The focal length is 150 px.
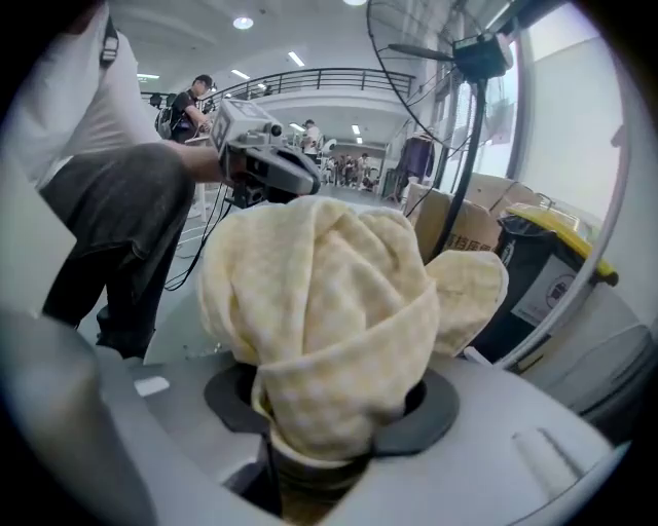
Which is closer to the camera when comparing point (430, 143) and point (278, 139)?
point (278, 139)

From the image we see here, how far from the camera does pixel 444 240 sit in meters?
0.498

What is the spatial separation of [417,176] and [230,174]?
304.8 cm

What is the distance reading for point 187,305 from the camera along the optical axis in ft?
1.630

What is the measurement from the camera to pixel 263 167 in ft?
0.507

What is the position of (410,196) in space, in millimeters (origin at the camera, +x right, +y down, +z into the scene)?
(530, -455, 892)

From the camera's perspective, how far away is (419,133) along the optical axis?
1.847m

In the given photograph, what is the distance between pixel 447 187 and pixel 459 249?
1702 millimetres

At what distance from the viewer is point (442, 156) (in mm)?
1763

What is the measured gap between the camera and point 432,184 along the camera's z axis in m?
2.162

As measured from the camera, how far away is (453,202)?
43.0 cm

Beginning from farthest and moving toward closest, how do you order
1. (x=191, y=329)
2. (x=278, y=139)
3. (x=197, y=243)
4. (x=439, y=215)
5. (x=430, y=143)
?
(x=430, y=143), (x=197, y=243), (x=439, y=215), (x=191, y=329), (x=278, y=139)

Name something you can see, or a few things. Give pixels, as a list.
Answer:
- cloth (330,299)

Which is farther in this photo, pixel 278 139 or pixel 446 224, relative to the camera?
pixel 446 224

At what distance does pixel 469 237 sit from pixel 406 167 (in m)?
2.286

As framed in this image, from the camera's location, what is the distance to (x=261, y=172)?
0.519 ft

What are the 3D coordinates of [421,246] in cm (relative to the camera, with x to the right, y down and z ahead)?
(48.1, -10.8, 74.0)

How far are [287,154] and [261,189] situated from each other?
0.062 meters
